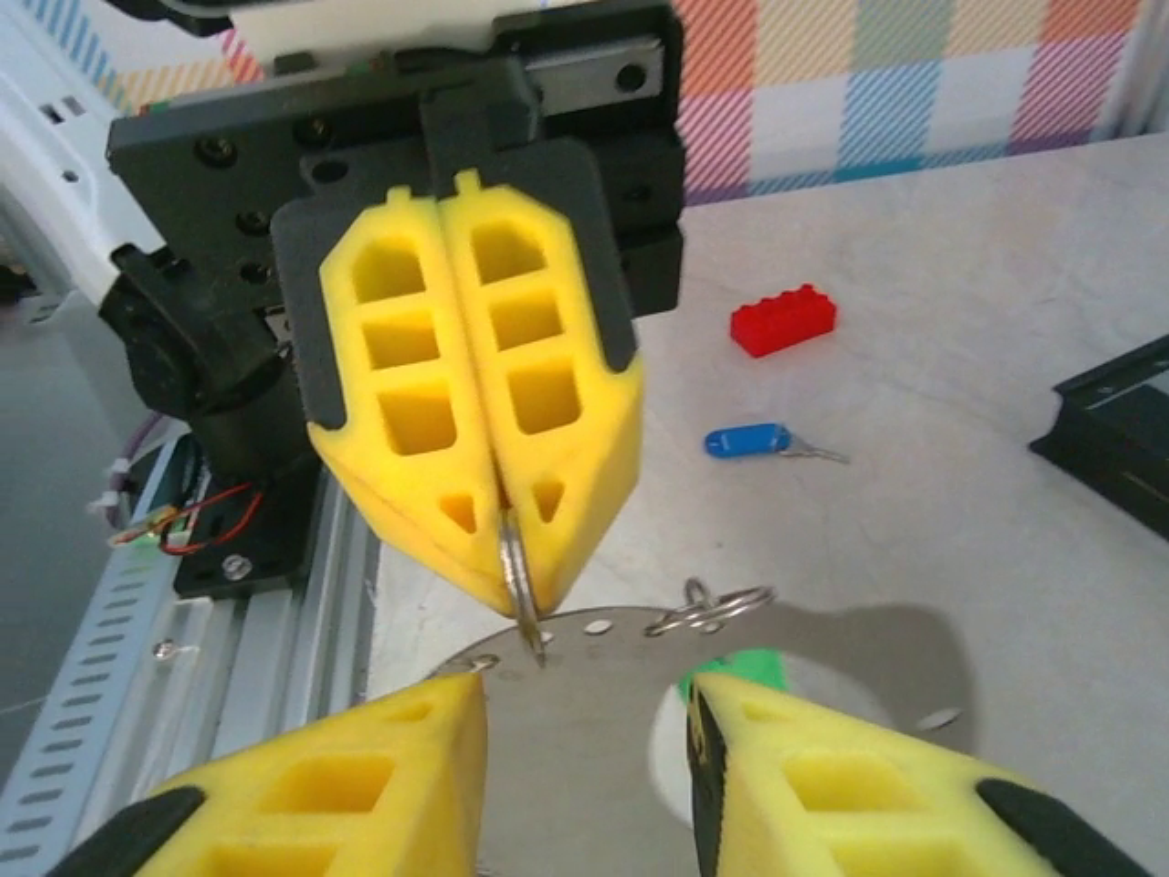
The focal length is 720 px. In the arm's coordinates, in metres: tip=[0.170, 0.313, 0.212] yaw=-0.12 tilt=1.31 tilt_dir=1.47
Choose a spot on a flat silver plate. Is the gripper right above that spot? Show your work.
Flat silver plate: pixel (603, 733)
Going straight down, the gripper lands: below the picture
Gap right in the picture ≈ -0.007 m
Gap up in the picture ≈ 0.097 m
Picture right, in the arm's axes = (cos(yaw), sin(yaw)) = (cos(-0.12), sin(-0.12)) = (0.993, -0.120)
Picture up, in the arm's axes = (-sin(yaw), cos(yaw)) = (0.120, 0.993)
Move = gap right × picture right + gap up × picture up = -0.007 × (0.993, -0.120) + 0.097 × (0.120, 0.993) = (0.005, 0.097) m
New position = tip + move = (0.170, 0.313) + (0.005, 0.097) = (0.175, 0.410) m
Length of the move = √(0.005² + 0.097²) = 0.097 m
Lined up (within 0.02 m)? 0.097 ≥ 0.02, so no
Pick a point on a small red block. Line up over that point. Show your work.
Small red block: pixel (784, 320)
Going straight down, the gripper lands: below the picture
Gap right in the picture ≈ 0.120 m
Gap up in the picture ≈ 0.356 m
Picture right, in the arm's axes = (cos(yaw), sin(yaw)) = (cos(-0.12), sin(-0.12)) = (0.993, -0.120)
Picture up, in the arm's axes = (-sin(yaw), cos(yaw)) = (0.120, 0.993)
Move = gap right × picture right + gap up × picture up = 0.120 × (0.993, -0.120) + 0.356 × (0.120, 0.993) = (0.162, 0.339) m
New position = tip + move = (0.170, 0.313) + (0.162, 0.339) = (0.332, 0.652) m
Length of the move = √(0.162² + 0.339²) = 0.376 m
Lined up before moving (within 0.02 m)? 0.376 ≥ 0.02, so no
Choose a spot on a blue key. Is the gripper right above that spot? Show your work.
Blue key: pixel (747, 441)
Going straight down, the gripper lands: below the picture
Gap right in the picture ≈ 0.080 m
Gap up in the picture ≈ 0.256 m
Picture right, in the arm's axes = (cos(yaw), sin(yaw)) = (cos(-0.12), sin(-0.12)) = (0.993, -0.120)
Picture up, in the arm's axes = (-sin(yaw), cos(yaw)) = (0.120, 0.993)
Move = gap right × picture right + gap up × picture up = 0.080 × (0.993, -0.120) + 0.256 × (0.120, 0.993) = (0.110, 0.245) m
New position = tip + move = (0.170, 0.313) + (0.110, 0.245) = (0.280, 0.558) m
Length of the move = √(0.110² + 0.245²) = 0.269 m
Lined up (within 0.02 m)? 0.269 ≥ 0.02, so no
